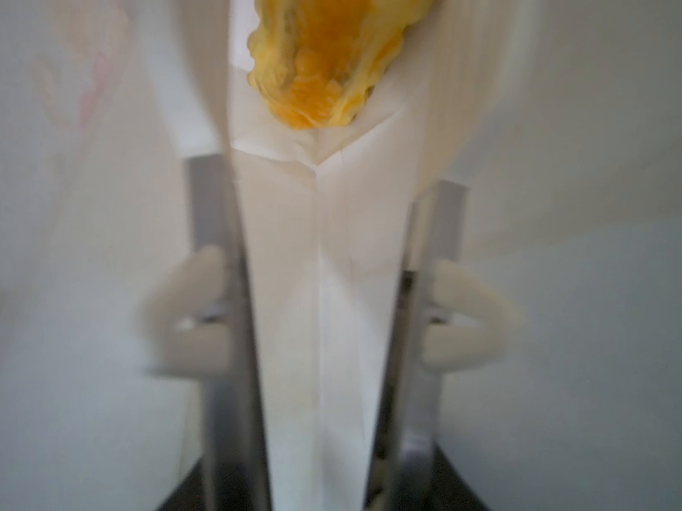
Comparing the spot at pixel 573,159 and the spot at pixel 359,396, the more distant object is the spot at pixel 359,396.
Along the camera's viewing axis, the spot at pixel 591,67 is 4.8 inches out.
The depth at the spot at pixel 565,113 is 5.1 inches.
